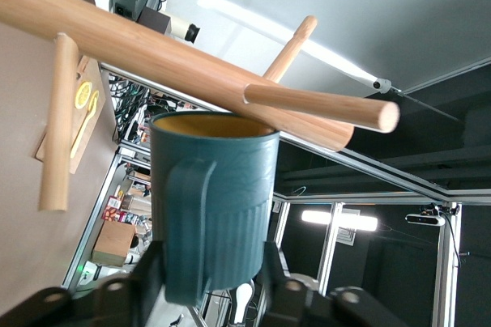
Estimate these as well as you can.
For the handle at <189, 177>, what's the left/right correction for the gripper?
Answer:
Left: 0.009 m
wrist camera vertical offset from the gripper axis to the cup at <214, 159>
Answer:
Up: 0.055 m
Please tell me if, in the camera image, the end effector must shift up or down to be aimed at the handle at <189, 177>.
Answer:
Up
